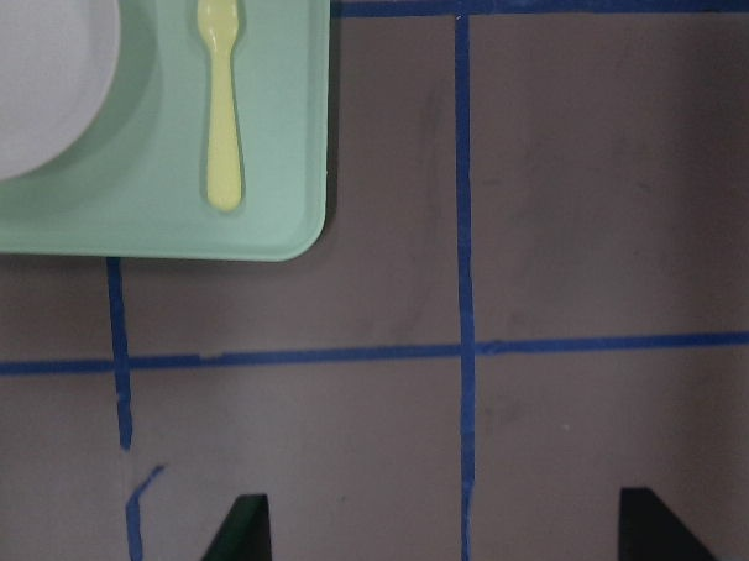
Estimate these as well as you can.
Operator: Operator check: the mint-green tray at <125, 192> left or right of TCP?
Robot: It's left for the mint-green tray at <125, 192>.
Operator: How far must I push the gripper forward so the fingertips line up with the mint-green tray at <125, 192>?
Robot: 8.9 inches more.
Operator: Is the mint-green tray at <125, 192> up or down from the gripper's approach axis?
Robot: Go up.
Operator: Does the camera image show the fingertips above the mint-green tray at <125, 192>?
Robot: No.
